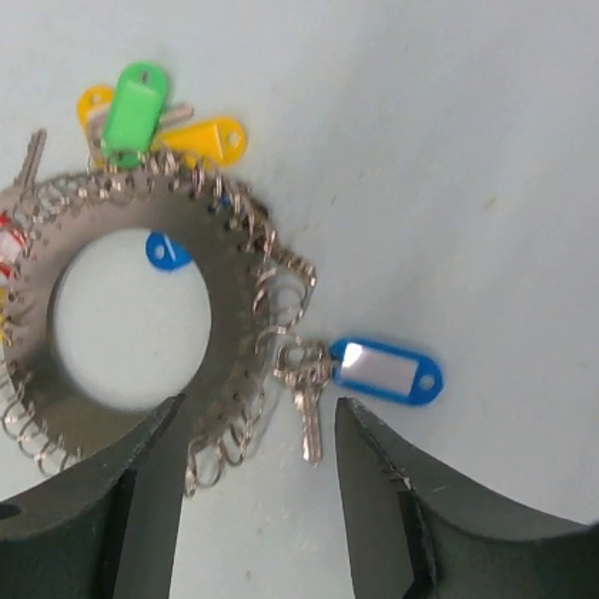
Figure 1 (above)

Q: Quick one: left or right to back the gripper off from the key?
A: Right
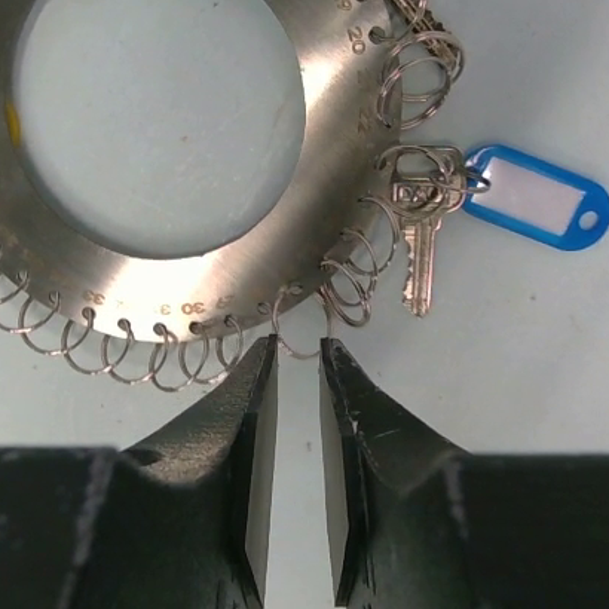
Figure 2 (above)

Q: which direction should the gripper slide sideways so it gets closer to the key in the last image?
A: Right
